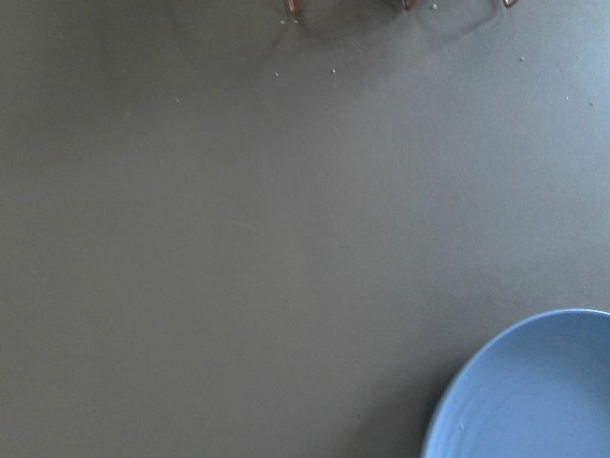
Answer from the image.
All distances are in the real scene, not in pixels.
the spot at (401, 222) to the spot at (122, 121) dist - 178 mm.
the spot at (240, 321) distance from the spot at (121, 148) - 118 mm.
depth order the spot at (276, 437) vs the spot at (579, 299) - farther - The spot at (579, 299).
the spot at (401, 222) camera depth - 282 mm.
the spot at (121, 148) distance from lens - 250 mm.
spatial distance the spot at (579, 299) to the spot at (459, 350) - 100 mm.
the spot at (459, 350) depth value - 276 mm.
the spot at (122, 121) observed depth - 253 mm.
